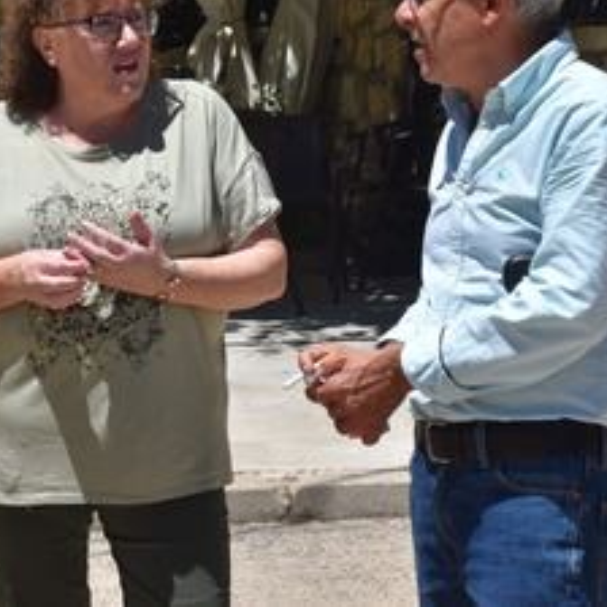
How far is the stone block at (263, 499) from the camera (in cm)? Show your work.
Edges: (227, 499), (291, 499)
Real size ≈ 21.3 cm
Apparent size = 291 - 227 = 64 px
Focal length ≈ 2020 px
Depth = focal length × real size / apparent size = 2020 × 21.3 / 64 = 672.3 cm
